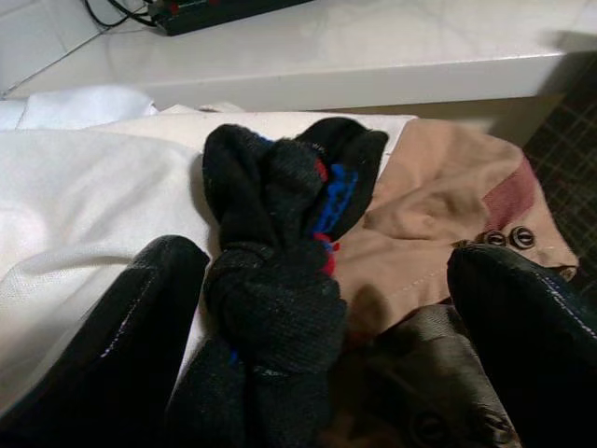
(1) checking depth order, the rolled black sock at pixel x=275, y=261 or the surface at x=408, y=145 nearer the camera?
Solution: the rolled black sock at pixel x=275, y=261
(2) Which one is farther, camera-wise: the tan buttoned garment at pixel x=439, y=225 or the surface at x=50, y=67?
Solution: the surface at x=50, y=67
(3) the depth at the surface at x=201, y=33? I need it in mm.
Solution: 461 mm
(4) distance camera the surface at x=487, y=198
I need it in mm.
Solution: 175 mm
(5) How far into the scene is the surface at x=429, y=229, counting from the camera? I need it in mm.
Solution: 173 mm
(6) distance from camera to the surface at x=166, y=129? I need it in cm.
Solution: 18.2 cm
